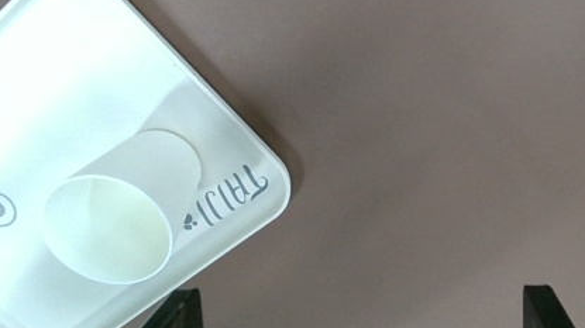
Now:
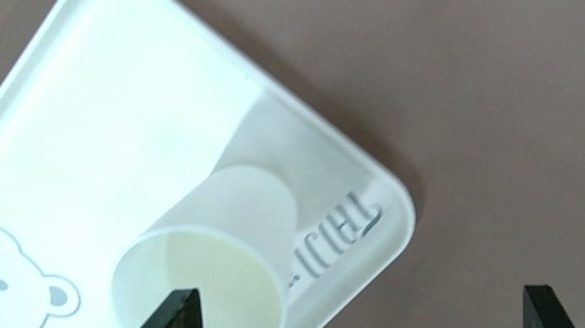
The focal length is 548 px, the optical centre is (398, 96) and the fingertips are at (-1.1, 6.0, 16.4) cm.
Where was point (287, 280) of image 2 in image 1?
[185, 225]
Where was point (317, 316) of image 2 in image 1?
[206, 255]
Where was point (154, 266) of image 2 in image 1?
[79, 201]
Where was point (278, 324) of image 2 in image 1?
[165, 257]
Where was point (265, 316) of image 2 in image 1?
[158, 249]
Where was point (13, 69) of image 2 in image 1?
out of view
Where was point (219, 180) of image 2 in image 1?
[140, 141]
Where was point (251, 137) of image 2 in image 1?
[171, 110]
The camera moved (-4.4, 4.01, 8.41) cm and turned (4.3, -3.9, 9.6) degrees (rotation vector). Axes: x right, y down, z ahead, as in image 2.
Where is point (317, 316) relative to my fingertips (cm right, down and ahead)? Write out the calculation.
Match in image 1: (206, 255)
Lens distortion: small
Without the rotation = (206, 255) rotated by (-4.3, 3.9, -9.6) degrees = (275, 324)
Disparity in x = 275 - 317 = -42 px
Pixels from centre = 275 - 398 = -123 px
Depth = (focal length * move right - pixels from centre * move ahead) / disparity = (548 * (-4.4) - (-123) * 8.41) / (-42) = (-2411.2 - (-1034.43)) / (-42) = -1376.77 / (-42) = 32.8 cm
Right of the camera = (x - centre x) * depth / focal length = (317 - 398) * 32.8 / 548 = -4.8 cm
Down from the camera = (y - centre y) * depth / focal length = (316 - 96) * 32.8 / 548 = 13.2 cm
From the fingertips = (right, down, depth) - fingertips = (-4.8, 13.2, 32.8) - (-1.1, 6.0, 16.4) = (-3.7, 7.2, 16.4) cm
If I closed now, would that point be between the fingertips? no
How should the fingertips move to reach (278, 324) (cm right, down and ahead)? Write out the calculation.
Match in image 1: (165, 257)
Lens distortion: small
Without the rotation = (165, 257) rotated by (-4.3, 3.9, -9.6) degrees = (235, 332)
Disparity in x = 235 - 278 = -43 px
Pixels from centre = 235 - 398 = -163 px
Depth = (focal length * move right - pixels from centre * move ahead) / disparity = (548 * (-4.4) - (-163) * 8.41) / (-43) = (-2411.2 - (-1370.83)) / (-43) = -1040.37 / (-43) = 24.2 cm
Right of the camera = (x - centre x) * depth / focal length = (278 - 398) * 24.2 / 548 = -5.3 cm
Down from the camera = (y - centre y) * depth / focal length = (324 - 96) * 24.2 / 548 = 10.1 cm
From the fingertips = (right, down, depth) - fingertips = (-5.3, 10.1, 24.2) - (-1.1, 6.0, 16.4) = (-4.2, 4.1, 7.8) cm
If I closed now, would that point be between the fingertips? no
